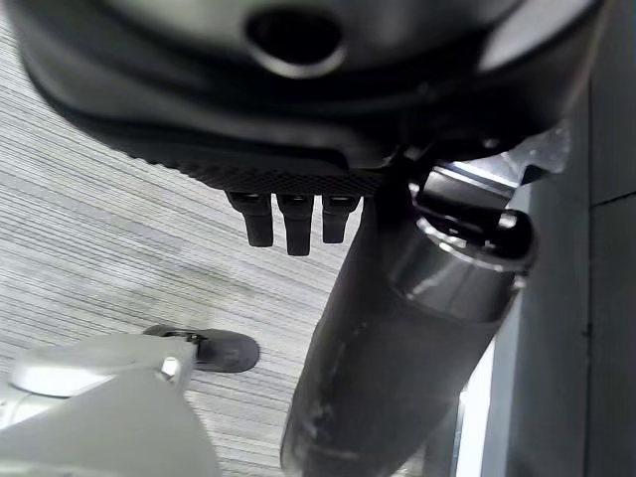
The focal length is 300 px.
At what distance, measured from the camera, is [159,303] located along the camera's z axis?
0.54m

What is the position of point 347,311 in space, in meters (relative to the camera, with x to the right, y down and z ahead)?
(0.004, 0.016, 0.078)

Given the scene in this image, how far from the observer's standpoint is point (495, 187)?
67 mm

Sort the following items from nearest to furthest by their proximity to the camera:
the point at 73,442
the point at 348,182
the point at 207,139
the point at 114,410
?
the point at 207,139 → the point at 348,182 → the point at 73,442 → the point at 114,410

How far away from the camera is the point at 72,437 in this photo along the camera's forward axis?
0.344ft

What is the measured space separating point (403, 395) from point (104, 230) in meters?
0.61

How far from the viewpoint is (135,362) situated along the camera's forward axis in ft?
0.88

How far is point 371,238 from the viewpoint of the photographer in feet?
0.24

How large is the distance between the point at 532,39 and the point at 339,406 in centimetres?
8.7

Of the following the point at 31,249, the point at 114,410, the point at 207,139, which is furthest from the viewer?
the point at 31,249

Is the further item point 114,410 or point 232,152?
point 114,410

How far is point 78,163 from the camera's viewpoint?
0.52 m

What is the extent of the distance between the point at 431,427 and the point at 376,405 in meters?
0.02

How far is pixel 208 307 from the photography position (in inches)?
22.29

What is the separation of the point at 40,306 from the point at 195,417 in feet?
1.65

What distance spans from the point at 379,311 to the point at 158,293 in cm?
57.4

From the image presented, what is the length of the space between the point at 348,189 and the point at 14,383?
292 mm

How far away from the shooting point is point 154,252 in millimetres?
545

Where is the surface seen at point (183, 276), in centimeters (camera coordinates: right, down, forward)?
(-27.4, 4.7, 55.8)

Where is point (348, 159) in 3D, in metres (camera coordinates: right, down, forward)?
(0.003, -0.020, 0.066)

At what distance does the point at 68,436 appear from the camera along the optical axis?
0.345 feet

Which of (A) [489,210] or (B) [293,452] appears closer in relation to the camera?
(A) [489,210]

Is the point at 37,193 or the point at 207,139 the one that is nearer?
the point at 207,139
